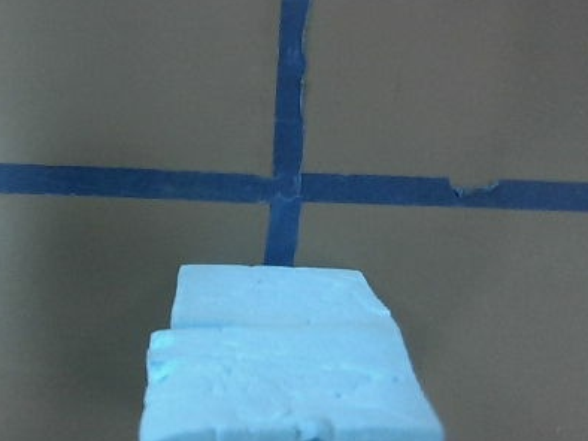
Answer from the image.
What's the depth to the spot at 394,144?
0.233 m

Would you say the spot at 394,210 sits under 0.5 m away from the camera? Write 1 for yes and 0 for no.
1

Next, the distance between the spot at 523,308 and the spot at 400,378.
0.117 m

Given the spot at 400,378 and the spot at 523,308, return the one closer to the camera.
the spot at 400,378

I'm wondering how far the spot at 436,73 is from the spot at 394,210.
0.046 m

